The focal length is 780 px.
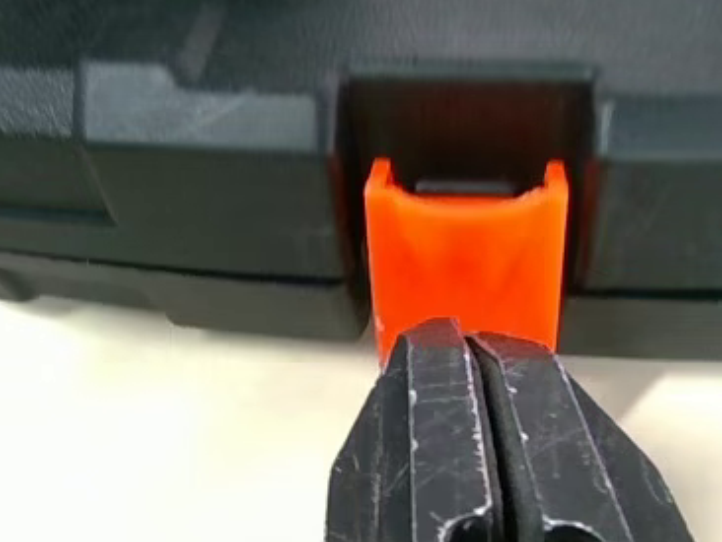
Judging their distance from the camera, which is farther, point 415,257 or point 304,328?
point 304,328

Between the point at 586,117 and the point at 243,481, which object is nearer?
the point at 586,117

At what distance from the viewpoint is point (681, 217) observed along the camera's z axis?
10.6cm

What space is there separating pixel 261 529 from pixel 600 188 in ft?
0.270

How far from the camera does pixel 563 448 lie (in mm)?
68

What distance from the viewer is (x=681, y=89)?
101 millimetres

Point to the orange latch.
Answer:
(462, 243)

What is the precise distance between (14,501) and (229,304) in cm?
5.5

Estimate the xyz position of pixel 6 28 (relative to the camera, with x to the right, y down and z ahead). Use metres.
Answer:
(-0.054, -0.037, 0.126)

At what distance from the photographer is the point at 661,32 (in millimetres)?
109

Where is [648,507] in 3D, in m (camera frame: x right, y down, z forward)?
(0.025, 0.020, 0.064)

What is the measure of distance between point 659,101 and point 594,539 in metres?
0.063

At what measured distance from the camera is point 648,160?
0.100 metres

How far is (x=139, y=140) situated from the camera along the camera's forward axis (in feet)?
0.367

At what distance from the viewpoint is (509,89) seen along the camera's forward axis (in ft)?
0.356

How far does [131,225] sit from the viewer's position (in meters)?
0.125

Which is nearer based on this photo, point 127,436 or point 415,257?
point 415,257
